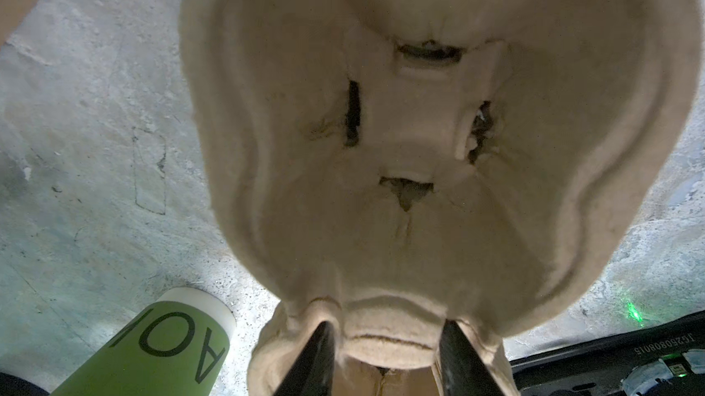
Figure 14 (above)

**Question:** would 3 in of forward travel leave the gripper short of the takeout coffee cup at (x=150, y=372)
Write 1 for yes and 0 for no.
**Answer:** 0

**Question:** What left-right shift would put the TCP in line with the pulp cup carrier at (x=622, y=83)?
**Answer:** 1.9 in to the right

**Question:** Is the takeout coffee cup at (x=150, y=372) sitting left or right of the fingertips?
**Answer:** left

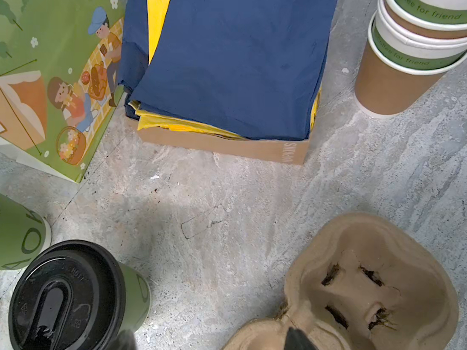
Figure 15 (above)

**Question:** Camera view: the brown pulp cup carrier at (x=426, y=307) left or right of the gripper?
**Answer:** right

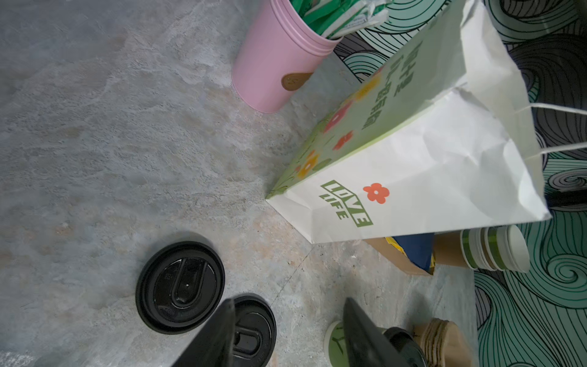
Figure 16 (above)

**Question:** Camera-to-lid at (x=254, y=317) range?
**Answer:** 10.1 in

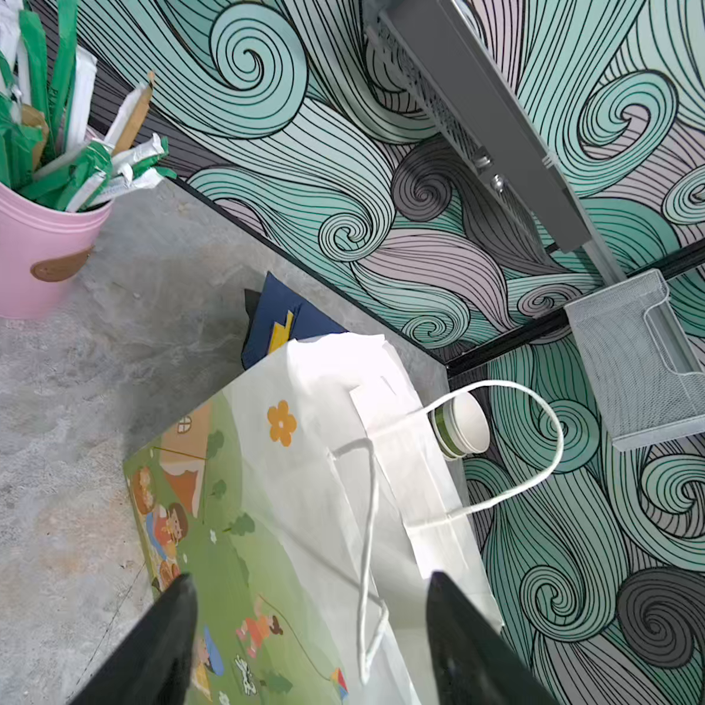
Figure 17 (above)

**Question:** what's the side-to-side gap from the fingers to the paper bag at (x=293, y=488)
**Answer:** 0.3 in to the left

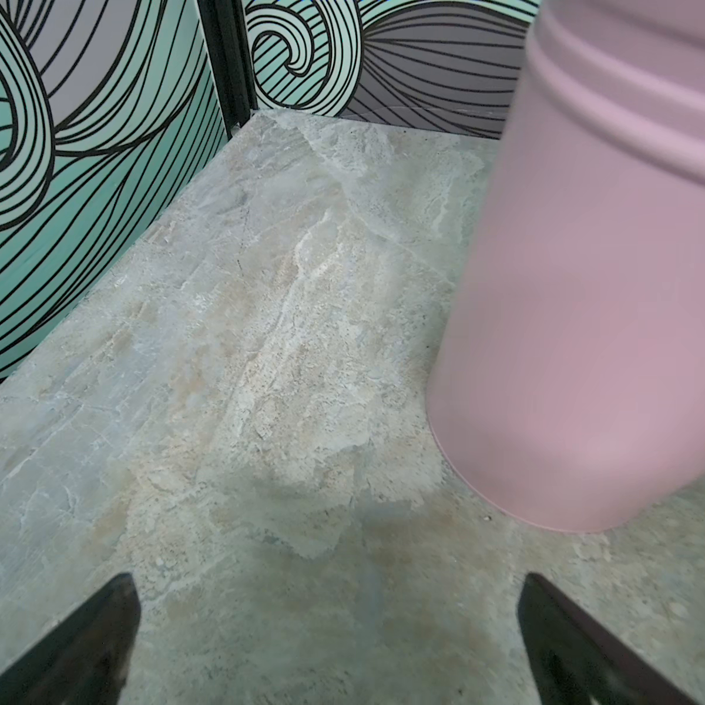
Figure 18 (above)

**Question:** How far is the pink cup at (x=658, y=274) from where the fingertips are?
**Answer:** 3.7 in

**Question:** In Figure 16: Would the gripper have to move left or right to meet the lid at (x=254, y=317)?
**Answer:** left

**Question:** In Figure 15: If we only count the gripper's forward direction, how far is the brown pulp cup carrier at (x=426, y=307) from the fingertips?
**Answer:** 3.6 in

